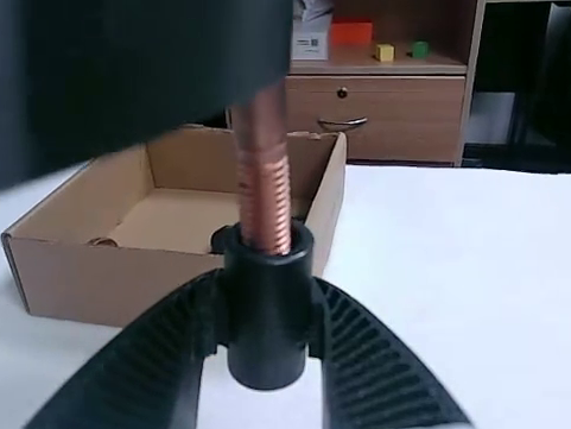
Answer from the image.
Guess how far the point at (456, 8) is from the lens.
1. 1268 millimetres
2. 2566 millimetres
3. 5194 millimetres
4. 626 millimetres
1
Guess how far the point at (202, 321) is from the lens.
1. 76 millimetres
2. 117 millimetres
2
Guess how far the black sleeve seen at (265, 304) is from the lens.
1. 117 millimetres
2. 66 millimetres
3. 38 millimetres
1
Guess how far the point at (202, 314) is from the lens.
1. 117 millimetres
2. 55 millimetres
1
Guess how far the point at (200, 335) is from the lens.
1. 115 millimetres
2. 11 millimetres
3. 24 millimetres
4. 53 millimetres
1
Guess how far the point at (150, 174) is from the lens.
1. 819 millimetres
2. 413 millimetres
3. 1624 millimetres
2
